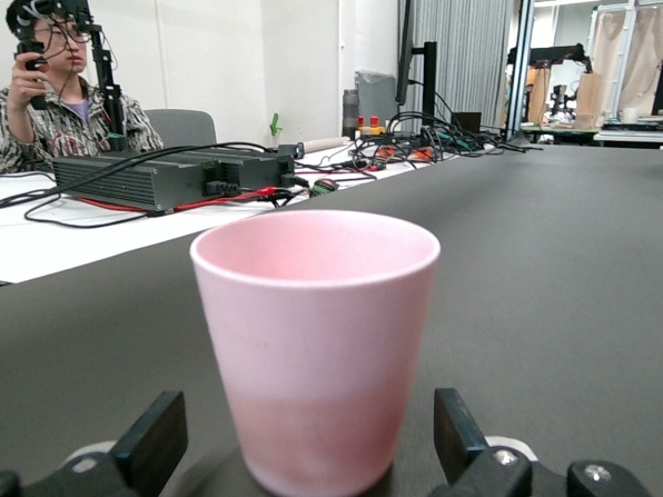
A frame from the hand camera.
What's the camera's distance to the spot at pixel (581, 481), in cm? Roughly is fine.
approx. 9 cm
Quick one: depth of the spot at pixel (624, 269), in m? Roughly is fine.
approx. 0.34 m
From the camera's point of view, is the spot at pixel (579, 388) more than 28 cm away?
no
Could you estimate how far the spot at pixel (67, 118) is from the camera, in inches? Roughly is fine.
approx. 51 in
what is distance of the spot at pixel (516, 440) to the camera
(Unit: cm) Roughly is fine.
approx. 16 cm
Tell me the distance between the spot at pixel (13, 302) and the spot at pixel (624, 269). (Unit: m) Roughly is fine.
approx. 0.45 m
